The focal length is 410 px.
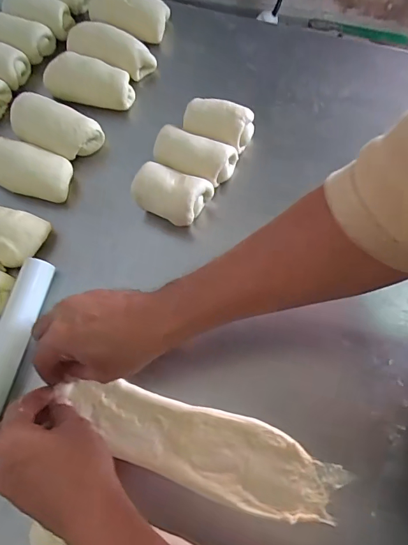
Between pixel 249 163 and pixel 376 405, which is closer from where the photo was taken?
pixel 376 405

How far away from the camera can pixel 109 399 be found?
1.271ft

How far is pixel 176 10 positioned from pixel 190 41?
0.047m

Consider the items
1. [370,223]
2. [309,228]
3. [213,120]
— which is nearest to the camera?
[370,223]

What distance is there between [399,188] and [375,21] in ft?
2.054

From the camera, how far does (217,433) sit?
1.200 ft

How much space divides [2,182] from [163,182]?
20.3cm

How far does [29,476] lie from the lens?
0.936 feet

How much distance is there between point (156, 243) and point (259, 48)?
29.1 centimetres

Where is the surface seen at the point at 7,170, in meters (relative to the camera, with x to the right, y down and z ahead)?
(-0.229, -0.119, 0.478)

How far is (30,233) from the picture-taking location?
1.459ft

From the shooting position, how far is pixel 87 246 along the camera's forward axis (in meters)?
0.466

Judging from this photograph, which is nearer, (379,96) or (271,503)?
(271,503)

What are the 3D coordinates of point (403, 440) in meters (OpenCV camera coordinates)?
(0.175, 0.147, 0.360)

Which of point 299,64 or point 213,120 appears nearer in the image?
point 213,120

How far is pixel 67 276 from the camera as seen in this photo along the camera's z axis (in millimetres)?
456

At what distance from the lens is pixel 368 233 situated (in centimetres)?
24.6

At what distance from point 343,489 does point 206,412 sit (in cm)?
13.3

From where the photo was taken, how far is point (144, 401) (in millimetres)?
385

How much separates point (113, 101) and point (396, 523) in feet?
1.745

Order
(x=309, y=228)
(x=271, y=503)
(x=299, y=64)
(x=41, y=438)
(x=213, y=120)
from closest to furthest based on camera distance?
(x=309, y=228) < (x=41, y=438) < (x=271, y=503) < (x=213, y=120) < (x=299, y=64)

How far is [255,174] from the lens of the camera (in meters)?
0.486

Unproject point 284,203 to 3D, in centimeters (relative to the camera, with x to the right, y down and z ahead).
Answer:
(9.5, -8.0, 48.2)
